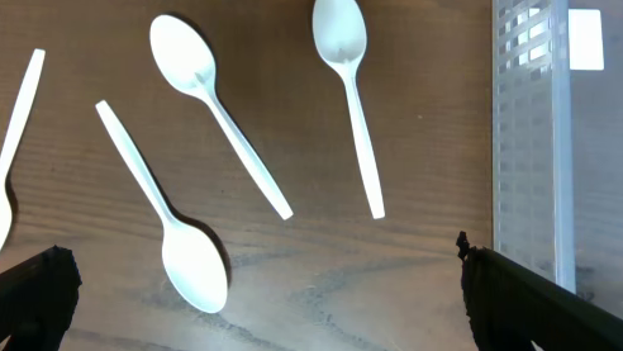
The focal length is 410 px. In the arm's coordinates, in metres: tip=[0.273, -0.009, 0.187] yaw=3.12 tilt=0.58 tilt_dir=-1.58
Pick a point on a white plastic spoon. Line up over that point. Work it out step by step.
White plastic spoon: pixel (339, 28)
Spot straight below the gripper: (266, 206)
Error right in the picture ≈ 0.052 m
Error up in the picture ≈ 0.126 m
Picture right, in the arm's axes = (cos(yaw), sin(yaw)) = (cos(3.12), sin(3.12)) = (-1.000, 0.022)
Picture up, in the arm's axes = (-sin(yaw), cos(yaw)) = (-0.022, -1.000)
Move = error right × picture right + error up × picture up = 0.052 × (-1.000, 0.022) + 0.126 × (-0.022, -1.000) = (-0.055, -0.125) m
New position = tip + move = (0.273, -0.009) + (-0.055, -0.125) = (0.218, -0.134) m
Distance to move = √((-0.055)² + (-0.125)²) = 0.137 m
Lined up to begin with (within 0.02 m)? 0.137 ≥ 0.02, so no
